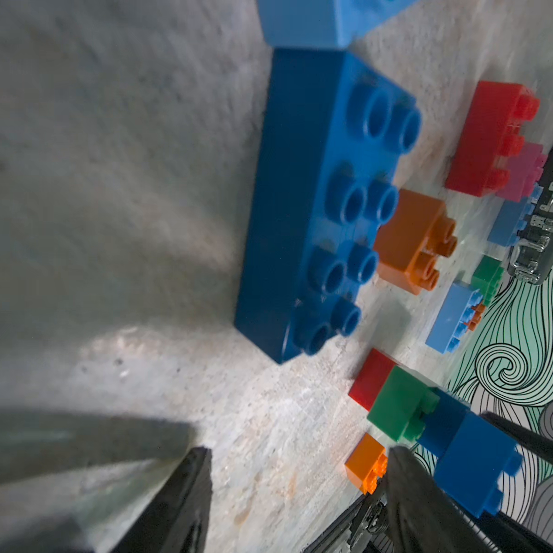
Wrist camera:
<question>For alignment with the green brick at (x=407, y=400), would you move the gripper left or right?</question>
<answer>right</answer>
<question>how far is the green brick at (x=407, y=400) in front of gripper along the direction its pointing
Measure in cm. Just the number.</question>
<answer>5.6</answer>
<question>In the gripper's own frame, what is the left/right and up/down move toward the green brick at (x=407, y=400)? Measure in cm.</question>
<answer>5.7 right, 3.7 down</answer>
